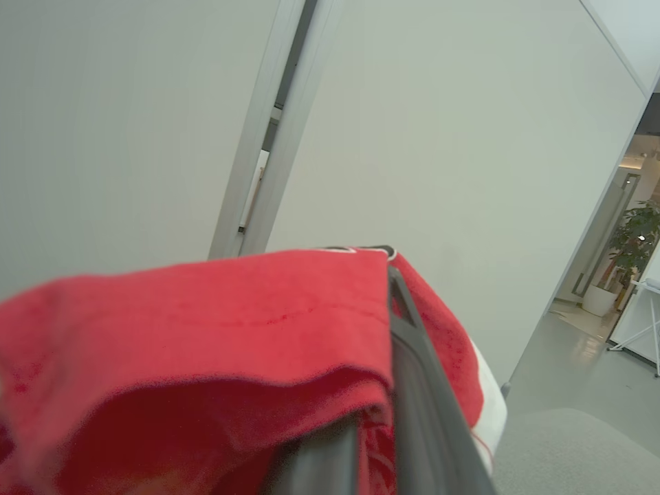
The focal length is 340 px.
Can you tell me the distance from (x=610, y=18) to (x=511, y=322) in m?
0.85

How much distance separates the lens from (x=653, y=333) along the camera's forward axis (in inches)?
108.99

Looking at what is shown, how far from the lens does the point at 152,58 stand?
1.428 ft

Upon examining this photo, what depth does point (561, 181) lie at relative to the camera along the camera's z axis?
0.86 metres

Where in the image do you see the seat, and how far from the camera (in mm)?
(577, 447), 597 mm

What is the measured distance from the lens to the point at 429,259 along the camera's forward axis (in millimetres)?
752

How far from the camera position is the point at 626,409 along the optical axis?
193.5cm

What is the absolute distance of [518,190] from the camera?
798mm

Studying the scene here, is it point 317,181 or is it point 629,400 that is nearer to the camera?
point 317,181

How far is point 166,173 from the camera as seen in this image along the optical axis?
491 millimetres

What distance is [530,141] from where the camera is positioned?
2.475 feet

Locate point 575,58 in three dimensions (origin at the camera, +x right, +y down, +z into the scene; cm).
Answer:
(57.5, -44.8, 71.9)

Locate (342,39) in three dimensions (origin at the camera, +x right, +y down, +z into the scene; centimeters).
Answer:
(1.9, -31.8, 50.9)

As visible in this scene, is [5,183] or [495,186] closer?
[5,183]

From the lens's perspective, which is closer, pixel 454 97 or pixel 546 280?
pixel 454 97

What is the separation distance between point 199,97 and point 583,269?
474.4 centimetres

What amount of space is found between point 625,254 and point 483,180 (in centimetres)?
400.1

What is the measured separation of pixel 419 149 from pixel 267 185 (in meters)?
0.30
